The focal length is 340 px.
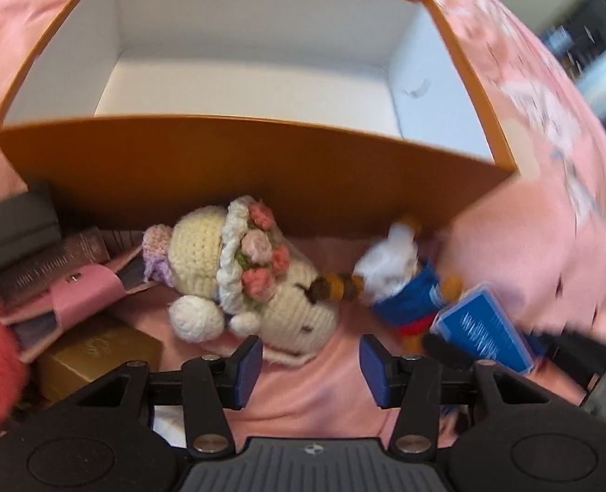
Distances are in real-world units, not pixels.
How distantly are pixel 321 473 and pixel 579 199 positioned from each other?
38.3cm

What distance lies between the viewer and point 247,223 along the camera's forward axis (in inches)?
7.37

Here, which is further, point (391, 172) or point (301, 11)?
point (301, 11)

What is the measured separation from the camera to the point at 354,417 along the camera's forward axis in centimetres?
21.8

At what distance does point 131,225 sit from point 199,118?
11.5 cm

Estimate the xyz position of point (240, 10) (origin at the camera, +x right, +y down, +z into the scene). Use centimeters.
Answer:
(-6.1, -22.7, 27.1)

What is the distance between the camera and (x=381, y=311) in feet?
0.729

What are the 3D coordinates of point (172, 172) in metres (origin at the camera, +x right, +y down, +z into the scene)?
(-0.069, -0.040, 0.172)

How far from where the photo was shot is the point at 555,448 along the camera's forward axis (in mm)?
45

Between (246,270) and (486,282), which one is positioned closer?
(246,270)

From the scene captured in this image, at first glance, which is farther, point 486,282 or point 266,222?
point 486,282

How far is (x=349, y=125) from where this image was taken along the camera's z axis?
321mm

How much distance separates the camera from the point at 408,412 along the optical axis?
69 mm

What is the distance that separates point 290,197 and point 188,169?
6.7cm

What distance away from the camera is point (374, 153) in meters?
0.175

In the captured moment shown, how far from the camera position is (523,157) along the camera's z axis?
282 mm

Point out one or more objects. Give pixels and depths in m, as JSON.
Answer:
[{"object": "duck", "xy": [399, 275], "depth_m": 0.209}]

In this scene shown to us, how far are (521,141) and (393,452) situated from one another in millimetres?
357
